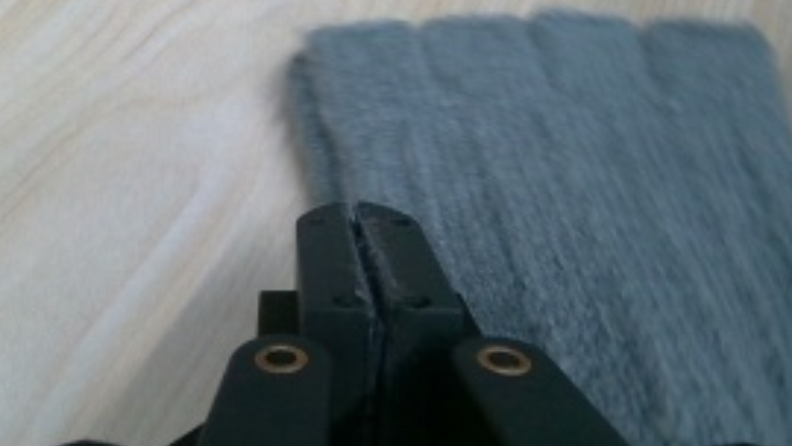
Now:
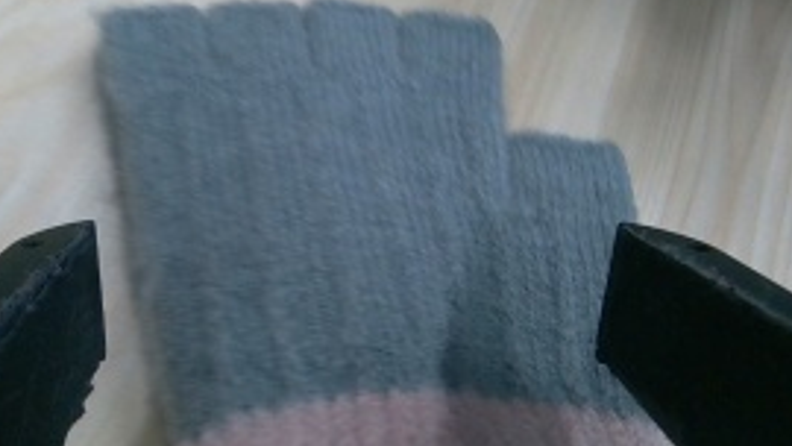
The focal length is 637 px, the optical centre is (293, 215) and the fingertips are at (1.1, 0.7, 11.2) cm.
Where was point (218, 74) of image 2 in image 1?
[446, 100]
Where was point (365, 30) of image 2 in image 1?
[604, 45]
